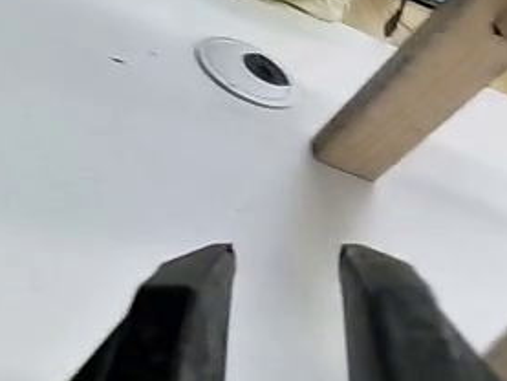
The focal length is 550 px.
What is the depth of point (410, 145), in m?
0.26
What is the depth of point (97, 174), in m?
0.20
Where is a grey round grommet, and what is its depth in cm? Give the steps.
Pixel: (231, 63)
Endpoints: (200, 42), (291, 103)
Size in the image = sqrt((291 - 200)**2 + (103 - 42)**2) = 110 px
Actual size ~ 5.8 cm
Distance from the camera = focal length * actual size / size in the image = 550 * 5.8 / 110 = 29.0 cm
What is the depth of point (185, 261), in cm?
8.7
